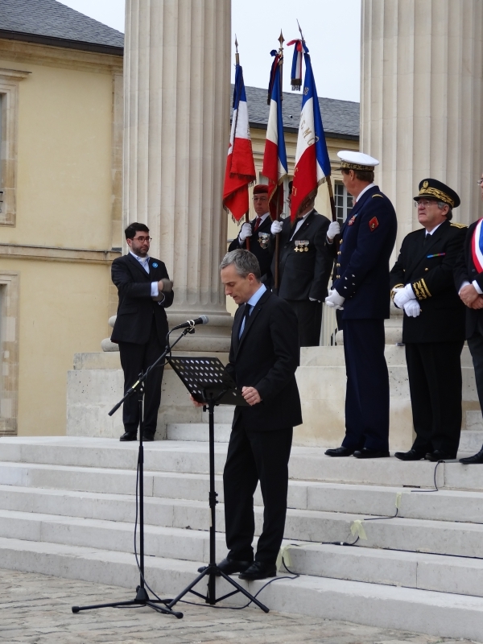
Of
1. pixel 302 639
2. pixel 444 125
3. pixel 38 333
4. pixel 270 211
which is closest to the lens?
pixel 302 639

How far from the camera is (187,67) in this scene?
41.7ft

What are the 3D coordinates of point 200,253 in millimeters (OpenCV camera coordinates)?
(-407, -676, 12672)

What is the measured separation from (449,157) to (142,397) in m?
4.45

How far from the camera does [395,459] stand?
849 cm

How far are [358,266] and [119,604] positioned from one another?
2.86 meters

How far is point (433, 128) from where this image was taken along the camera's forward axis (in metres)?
10.6

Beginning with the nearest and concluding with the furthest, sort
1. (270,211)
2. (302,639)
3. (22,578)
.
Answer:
1. (302,639)
2. (22,578)
3. (270,211)

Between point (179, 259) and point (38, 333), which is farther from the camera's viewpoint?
point (38, 333)

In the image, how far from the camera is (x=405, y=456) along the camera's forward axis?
27.6 ft

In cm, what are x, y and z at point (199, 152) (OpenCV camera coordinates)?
(-42, -167, 1270)

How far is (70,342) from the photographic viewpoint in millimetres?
24109

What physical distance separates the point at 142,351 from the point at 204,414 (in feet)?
3.34

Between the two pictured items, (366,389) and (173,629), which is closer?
(173,629)

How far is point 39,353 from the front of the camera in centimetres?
2375

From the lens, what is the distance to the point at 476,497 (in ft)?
24.6

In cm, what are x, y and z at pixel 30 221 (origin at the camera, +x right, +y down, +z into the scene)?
(-394, -188, 2414)

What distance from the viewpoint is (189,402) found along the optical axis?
12.3 metres

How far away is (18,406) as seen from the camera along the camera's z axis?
23.4 metres

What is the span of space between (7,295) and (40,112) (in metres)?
3.56

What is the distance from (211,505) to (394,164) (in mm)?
4392

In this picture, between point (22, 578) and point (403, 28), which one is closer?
point (22, 578)

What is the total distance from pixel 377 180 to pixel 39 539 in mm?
4108
